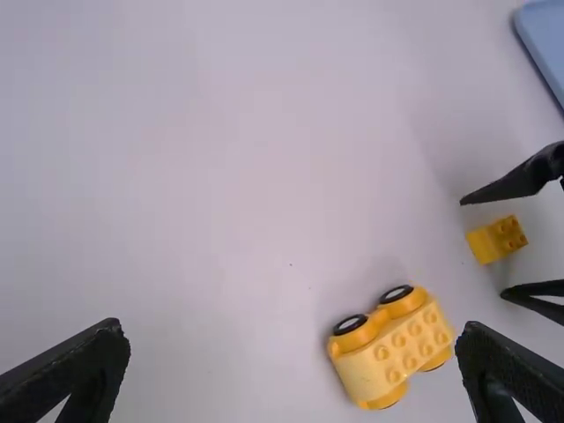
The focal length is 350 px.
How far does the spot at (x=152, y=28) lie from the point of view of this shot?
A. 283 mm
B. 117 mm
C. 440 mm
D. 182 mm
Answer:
A
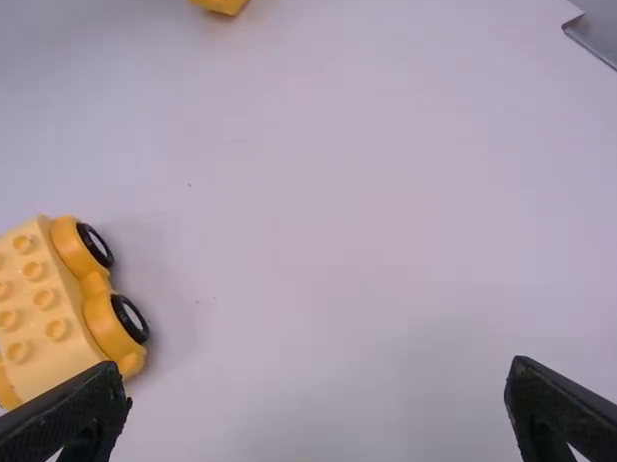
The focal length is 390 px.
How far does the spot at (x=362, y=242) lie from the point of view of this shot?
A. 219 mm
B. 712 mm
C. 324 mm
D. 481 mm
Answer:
A
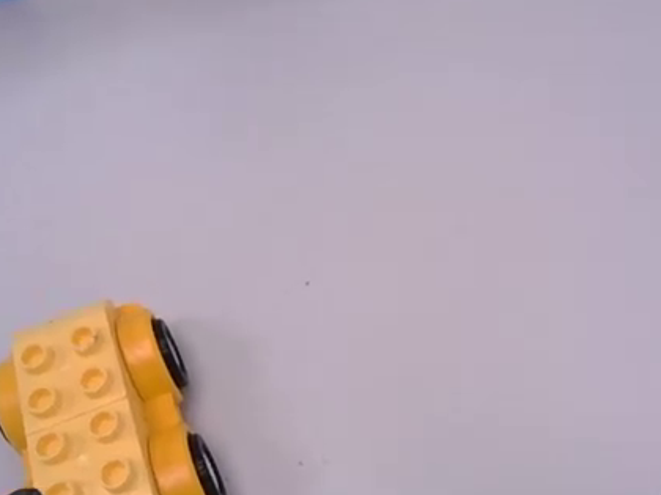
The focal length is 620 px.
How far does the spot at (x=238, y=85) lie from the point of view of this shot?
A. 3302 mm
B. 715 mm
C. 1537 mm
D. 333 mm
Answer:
D
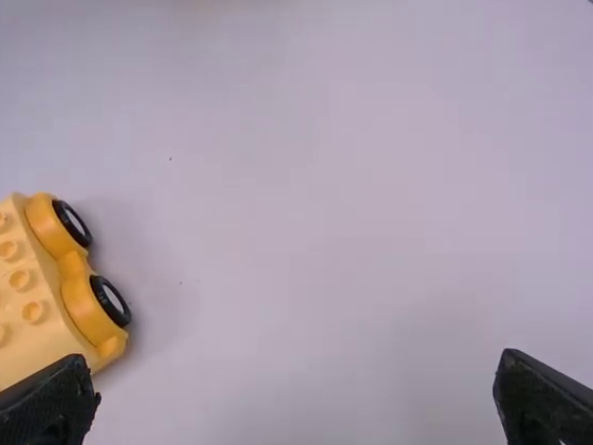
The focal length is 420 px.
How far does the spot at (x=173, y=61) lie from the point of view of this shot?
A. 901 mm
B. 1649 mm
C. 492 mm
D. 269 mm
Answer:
D
